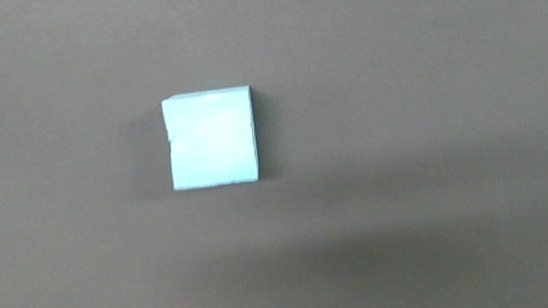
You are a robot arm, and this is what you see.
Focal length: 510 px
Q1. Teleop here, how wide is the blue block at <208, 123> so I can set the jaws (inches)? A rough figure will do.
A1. 2 in

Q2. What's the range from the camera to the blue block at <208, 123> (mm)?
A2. 338 mm

